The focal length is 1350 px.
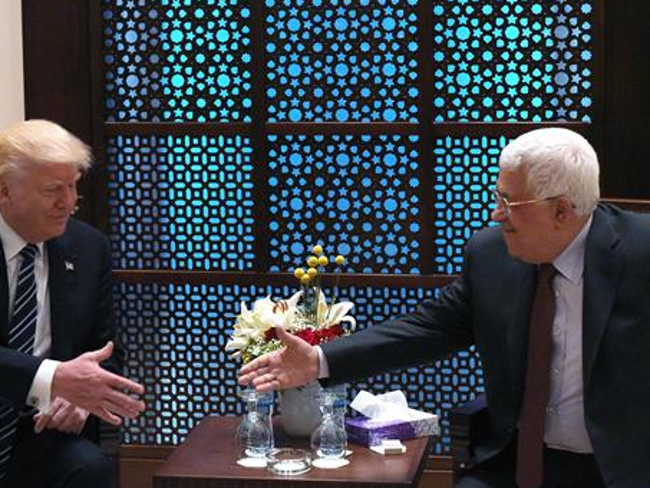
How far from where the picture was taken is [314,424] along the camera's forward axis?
12.8 feet

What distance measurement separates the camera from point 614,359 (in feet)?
10.5

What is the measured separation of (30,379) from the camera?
137 inches

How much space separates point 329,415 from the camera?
370 centimetres

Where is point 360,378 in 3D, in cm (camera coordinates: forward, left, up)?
(352, -9, -35)

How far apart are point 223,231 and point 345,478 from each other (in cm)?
185

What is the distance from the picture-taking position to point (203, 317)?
17.4 ft

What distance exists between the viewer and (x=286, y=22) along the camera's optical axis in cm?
509

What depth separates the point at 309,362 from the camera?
3491mm

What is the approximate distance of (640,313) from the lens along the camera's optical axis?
10.5 feet

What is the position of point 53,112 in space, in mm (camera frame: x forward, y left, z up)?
(5216, 1047, 507)

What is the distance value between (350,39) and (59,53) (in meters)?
1.13

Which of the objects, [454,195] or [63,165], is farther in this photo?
[454,195]

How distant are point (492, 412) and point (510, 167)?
63 cm

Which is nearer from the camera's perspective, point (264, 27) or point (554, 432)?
point (554, 432)

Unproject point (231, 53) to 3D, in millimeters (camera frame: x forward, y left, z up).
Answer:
(5131, 355, 723)

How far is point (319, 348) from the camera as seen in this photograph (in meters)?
3.52

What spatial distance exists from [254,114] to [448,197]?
80 cm

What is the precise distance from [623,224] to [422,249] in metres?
1.81

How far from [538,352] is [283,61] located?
7.12ft
